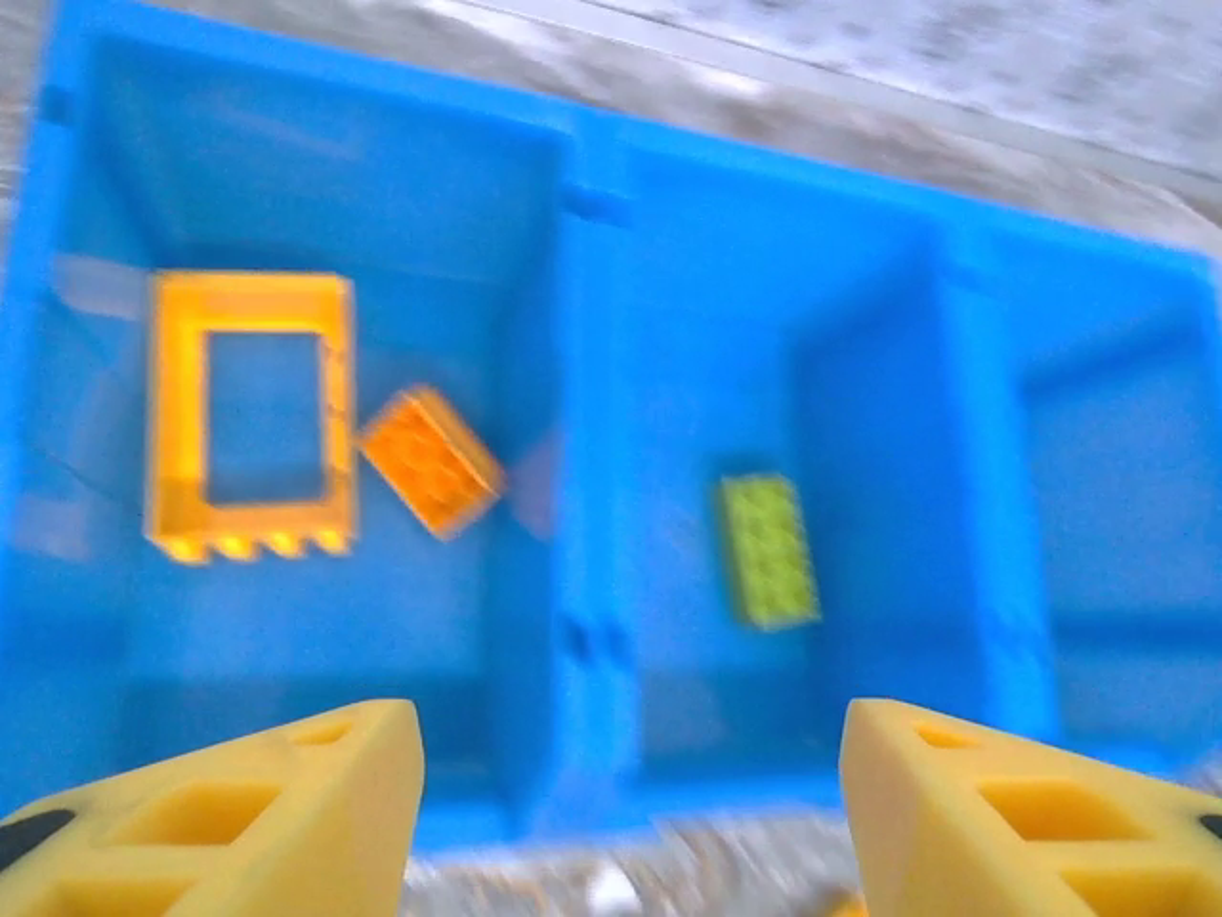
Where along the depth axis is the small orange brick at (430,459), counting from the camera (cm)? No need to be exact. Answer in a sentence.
The small orange brick at (430,459) appears at a camera distance of 29 cm.
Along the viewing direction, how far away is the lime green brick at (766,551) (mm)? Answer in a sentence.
The depth of the lime green brick at (766,551) is 335 mm.
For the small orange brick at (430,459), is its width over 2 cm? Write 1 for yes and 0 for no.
1
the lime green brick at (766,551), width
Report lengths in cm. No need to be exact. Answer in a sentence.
The span of the lime green brick at (766,551) from edge to edge is 4 cm.
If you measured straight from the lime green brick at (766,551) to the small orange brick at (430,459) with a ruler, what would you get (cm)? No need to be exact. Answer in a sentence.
The straight-line distance between the lime green brick at (766,551) and the small orange brick at (430,459) is 15 cm.
